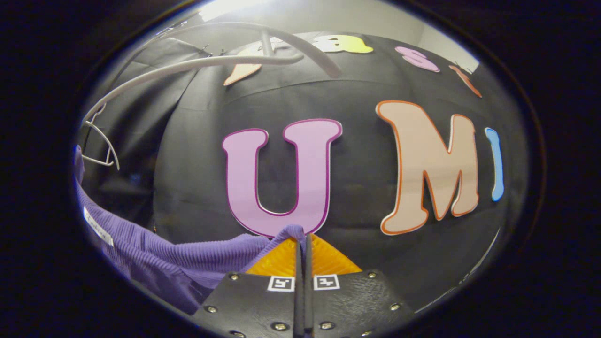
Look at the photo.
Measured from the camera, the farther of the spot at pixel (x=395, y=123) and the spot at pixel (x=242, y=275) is the spot at pixel (x=395, y=123).
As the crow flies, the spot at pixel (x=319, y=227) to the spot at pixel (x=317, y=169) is 12 centimeters.
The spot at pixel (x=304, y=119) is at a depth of 29 centimeters.
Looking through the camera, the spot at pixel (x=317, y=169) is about 27 centimeters away.
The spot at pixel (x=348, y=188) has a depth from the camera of 25 centimeters.
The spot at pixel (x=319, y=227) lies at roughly 25 centimeters from the camera.
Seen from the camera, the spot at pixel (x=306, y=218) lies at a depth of 26 centimeters.
